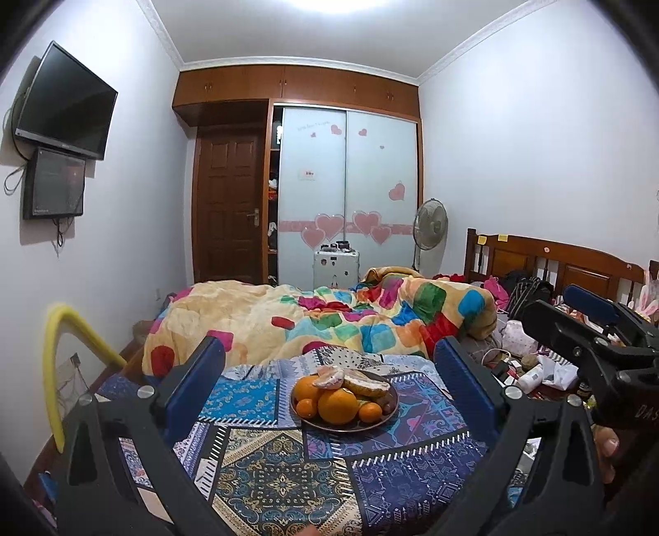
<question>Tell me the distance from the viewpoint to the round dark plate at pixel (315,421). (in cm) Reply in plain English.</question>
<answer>It's 34.6 cm away.</answer>
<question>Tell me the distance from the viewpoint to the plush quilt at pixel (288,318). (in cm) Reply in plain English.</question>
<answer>It's 91.6 cm away.</answer>
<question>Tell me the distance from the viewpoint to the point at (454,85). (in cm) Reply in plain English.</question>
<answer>It's 160.6 cm away.</answer>
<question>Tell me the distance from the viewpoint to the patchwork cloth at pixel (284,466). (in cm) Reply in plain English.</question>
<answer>It's 26.5 cm away.</answer>
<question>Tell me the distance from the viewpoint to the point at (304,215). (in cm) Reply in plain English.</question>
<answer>It's 226.1 cm away.</answer>
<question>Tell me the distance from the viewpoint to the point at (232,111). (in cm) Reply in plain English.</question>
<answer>It's 211.9 cm away.</answer>
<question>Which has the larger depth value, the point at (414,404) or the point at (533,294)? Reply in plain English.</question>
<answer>The point at (533,294), it's more distant.</answer>
